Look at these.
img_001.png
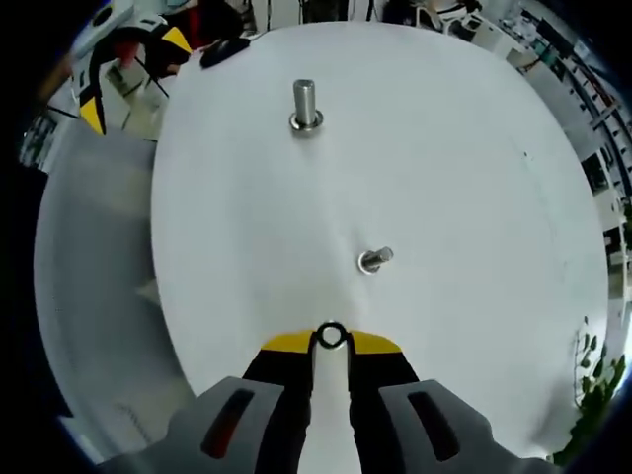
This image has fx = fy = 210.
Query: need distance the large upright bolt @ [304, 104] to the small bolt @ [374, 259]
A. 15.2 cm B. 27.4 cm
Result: A. 15.2 cm
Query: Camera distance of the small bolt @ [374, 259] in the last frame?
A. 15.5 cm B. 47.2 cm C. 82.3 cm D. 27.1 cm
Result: A. 15.5 cm
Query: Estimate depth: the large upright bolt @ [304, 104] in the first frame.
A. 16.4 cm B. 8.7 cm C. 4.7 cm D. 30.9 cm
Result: A. 16.4 cm
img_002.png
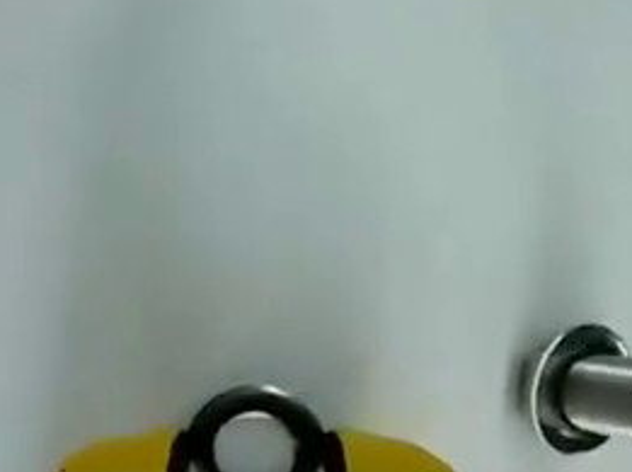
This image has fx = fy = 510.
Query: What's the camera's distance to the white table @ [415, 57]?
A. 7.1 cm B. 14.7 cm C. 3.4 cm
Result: B. 14.7 cm
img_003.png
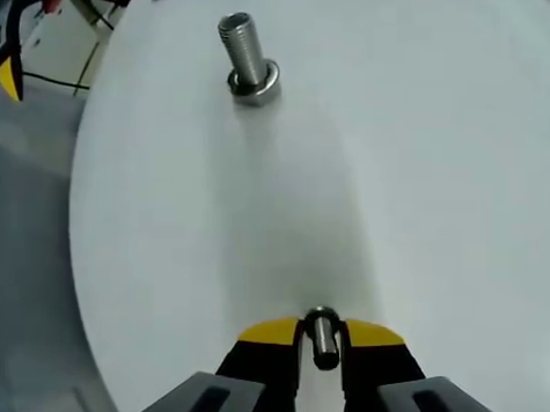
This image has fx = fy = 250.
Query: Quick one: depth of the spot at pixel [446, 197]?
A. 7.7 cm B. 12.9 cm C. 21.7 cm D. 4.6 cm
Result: B. 12.9 cm
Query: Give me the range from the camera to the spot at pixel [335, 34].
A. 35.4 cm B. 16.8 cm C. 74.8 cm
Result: B. 16.8 cm
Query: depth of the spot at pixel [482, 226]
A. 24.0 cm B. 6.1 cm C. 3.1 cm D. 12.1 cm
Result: D. 12.1 cm
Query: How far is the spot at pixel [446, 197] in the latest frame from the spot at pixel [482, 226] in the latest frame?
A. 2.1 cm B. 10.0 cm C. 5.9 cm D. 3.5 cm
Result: D. 3.5 cm
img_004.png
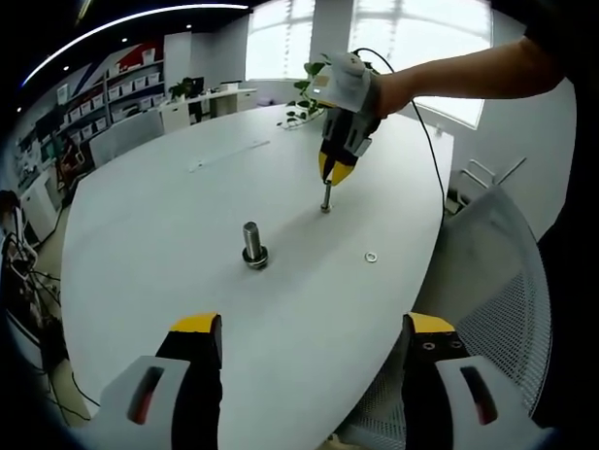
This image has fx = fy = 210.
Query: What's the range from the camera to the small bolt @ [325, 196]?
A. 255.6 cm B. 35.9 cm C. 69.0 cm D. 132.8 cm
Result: B. 35.9 cm
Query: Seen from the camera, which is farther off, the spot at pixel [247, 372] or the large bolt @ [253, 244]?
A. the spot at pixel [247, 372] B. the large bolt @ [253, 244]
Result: B. the large bolt @ [253, 244]
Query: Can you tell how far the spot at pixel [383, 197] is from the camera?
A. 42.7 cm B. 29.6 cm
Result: A. 42.7 cm
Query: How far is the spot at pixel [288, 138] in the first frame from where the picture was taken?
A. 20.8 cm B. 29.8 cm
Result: A. 20.8 cm
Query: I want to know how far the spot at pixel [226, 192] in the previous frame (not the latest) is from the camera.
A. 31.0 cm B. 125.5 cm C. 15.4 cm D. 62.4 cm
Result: C. 15.4 cm
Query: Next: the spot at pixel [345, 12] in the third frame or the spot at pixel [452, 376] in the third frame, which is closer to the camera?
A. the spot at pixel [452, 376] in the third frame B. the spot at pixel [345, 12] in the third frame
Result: A. the spot at pixel [452, 376] in the third frame
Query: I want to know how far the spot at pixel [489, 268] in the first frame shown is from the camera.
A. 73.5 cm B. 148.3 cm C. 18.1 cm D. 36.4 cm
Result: C. 18.1 cm
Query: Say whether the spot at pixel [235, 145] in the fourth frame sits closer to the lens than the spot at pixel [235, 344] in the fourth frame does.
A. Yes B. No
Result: B. No
